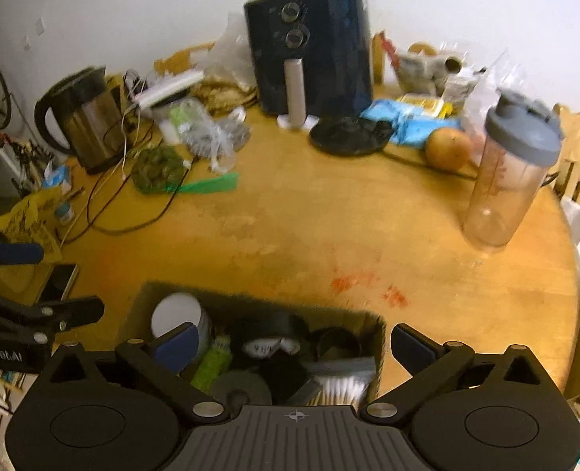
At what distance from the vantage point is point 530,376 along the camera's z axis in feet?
0.184

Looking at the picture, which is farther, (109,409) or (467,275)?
(467,275)

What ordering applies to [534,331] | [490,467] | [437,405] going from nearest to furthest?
1. [490,467]
2. [437,405]
3. [534,331]

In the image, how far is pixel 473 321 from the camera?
0.196 m

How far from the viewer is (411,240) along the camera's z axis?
0.272m

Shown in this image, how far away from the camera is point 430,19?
0.429 m

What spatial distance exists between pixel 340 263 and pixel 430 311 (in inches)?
3.83

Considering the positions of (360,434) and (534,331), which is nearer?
(360,434)

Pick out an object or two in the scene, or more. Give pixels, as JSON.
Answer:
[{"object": "green tube", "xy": [211, 364]}, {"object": "round wooden tabletop", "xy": [338, 223]}, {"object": "white-lidded jar", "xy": [176, 314]}, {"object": "open cardboard box", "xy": [258, 304]}, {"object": "dark air fryer", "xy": [310, 50]}, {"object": "orange", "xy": [449, 148]}]

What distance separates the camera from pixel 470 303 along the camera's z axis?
0.680 ft

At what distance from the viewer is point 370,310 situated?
235 mm

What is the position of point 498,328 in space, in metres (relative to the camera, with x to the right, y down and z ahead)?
(0.165, 0.072, 0.183)

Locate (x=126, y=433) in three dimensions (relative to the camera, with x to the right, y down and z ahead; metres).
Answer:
(-0.033, 0.039, 0.042)

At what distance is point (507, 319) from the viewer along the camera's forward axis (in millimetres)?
184

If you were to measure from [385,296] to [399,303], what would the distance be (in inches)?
0.56

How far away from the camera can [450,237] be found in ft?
0.848

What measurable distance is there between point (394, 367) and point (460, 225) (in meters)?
0.163

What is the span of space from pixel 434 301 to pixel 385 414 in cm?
19.7
